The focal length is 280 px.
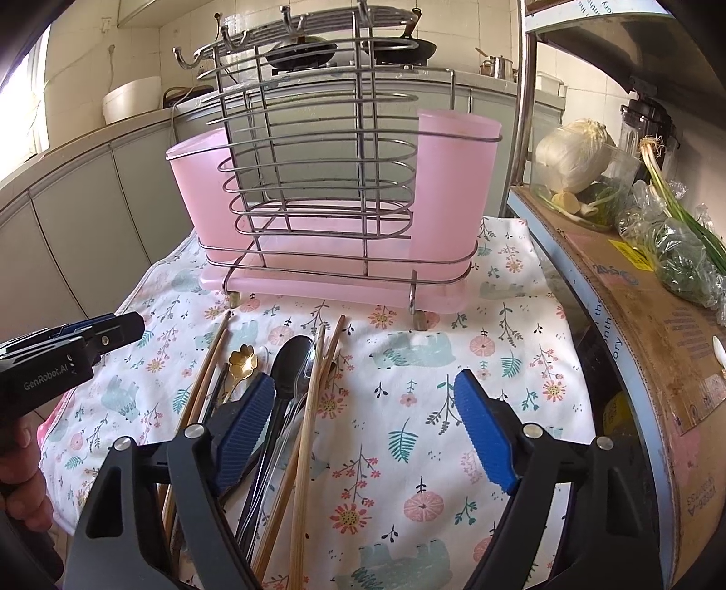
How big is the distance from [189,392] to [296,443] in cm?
11.0

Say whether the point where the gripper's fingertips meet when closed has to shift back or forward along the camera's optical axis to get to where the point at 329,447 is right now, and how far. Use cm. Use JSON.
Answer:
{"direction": "forward", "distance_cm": 3.6}

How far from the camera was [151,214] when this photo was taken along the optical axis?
81.9 cm

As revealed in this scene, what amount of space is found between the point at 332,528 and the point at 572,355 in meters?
0.223

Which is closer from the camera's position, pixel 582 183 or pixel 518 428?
pixel 518 428

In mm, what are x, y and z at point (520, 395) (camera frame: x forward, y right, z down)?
(178, 117, 72)

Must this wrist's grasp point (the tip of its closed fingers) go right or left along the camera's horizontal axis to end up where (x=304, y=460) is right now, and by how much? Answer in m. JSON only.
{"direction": "left", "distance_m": 0.036}

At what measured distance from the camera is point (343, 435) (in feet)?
0.563

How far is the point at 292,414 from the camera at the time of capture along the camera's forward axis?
178mm

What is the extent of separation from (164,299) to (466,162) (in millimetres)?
340

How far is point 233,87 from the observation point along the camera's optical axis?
733 millimetres

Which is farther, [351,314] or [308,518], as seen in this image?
[351,314]

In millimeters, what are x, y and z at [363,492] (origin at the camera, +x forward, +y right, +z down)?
(141, 0, 116)

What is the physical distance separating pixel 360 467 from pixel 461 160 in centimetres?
19.9

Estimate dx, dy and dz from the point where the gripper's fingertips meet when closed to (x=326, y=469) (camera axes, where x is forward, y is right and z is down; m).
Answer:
(0.024, -0.025, 0.071)

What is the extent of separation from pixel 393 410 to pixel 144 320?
285 millimetres

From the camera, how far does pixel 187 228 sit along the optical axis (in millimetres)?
1065

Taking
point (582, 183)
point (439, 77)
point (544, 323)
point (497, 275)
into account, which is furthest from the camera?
point (439, 77)

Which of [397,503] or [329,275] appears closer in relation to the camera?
[397,503]

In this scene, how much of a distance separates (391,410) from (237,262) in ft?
0.651

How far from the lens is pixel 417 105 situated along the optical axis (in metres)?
0.771

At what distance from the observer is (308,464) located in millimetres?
142

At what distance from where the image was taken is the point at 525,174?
1.581 feet

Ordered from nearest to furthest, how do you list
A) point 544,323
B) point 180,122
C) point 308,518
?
point 308,518, point 544,323, point 180,122

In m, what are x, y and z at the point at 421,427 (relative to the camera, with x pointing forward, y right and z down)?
(0.174, 0.039, 0.086)

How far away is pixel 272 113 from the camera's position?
0.814 m

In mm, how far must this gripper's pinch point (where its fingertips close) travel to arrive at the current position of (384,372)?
79
